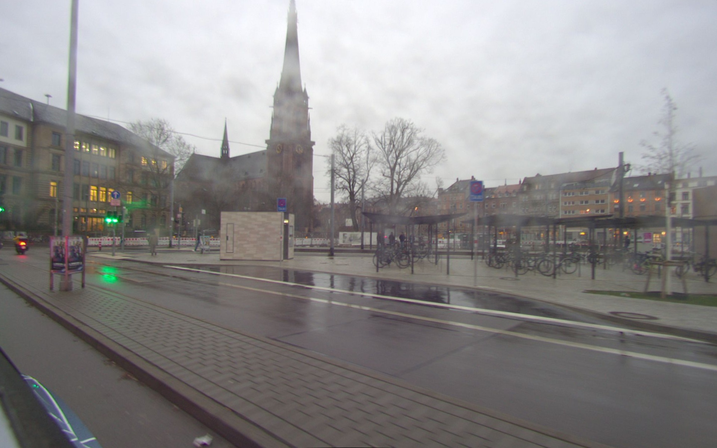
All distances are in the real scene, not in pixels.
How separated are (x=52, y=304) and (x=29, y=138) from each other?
74670 millimetres

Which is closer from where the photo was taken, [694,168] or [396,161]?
[694,168]

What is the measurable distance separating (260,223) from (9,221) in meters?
58.7

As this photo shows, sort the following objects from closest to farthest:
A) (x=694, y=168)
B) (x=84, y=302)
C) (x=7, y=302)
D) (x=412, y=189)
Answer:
(x=84, y=302), (x=7, y=302), (x=694, y=168), (x=412, y=189)

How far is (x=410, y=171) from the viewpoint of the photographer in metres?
64.0

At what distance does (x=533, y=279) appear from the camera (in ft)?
48.6

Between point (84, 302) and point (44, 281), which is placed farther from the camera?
point (44, 281)

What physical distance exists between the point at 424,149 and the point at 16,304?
195 ft

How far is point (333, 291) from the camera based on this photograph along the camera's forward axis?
85.2ft

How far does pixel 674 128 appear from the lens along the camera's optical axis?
35.1 ft

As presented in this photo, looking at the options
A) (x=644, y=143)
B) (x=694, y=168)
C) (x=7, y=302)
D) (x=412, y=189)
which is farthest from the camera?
(x=412, y=189)

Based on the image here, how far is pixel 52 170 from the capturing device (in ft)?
209

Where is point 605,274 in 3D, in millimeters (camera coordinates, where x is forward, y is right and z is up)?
(16706, 11327, -2257)

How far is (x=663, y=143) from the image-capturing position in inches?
428

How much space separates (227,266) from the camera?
18.6 m

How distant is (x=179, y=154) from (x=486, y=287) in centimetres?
6577

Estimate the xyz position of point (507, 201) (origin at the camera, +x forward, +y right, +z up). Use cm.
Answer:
(1119, 464, 63)

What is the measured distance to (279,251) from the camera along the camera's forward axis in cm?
2134

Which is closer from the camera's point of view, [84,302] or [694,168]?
[84,302]

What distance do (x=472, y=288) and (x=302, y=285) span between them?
17.2ft

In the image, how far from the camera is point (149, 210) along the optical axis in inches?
2754

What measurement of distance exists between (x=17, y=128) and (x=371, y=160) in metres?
58.0

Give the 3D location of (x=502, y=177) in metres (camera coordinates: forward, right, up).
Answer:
(11.19, 4.48, 1.32)
